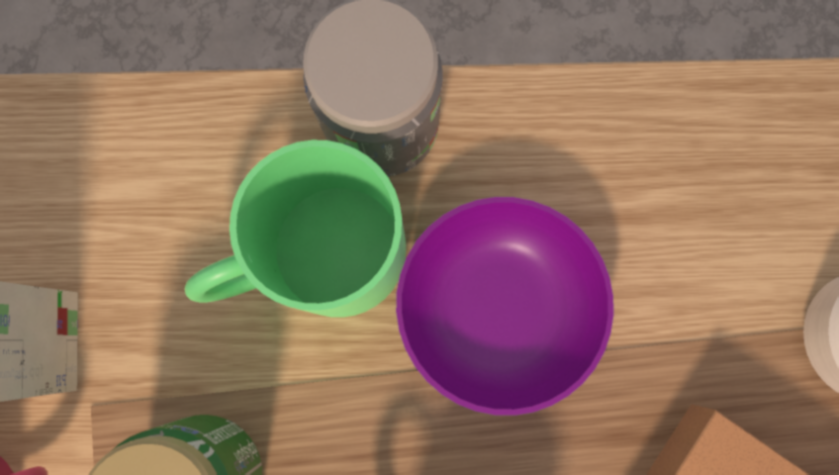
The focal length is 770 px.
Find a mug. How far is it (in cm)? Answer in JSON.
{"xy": [311, 233], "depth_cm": 44.6}
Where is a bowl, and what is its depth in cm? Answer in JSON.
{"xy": [505, 306], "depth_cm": 43.9}
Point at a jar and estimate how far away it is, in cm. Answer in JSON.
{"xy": [375, 81], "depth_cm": 35.3}
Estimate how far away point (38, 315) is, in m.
0.397
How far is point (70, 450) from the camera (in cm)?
43.4
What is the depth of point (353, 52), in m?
0.355
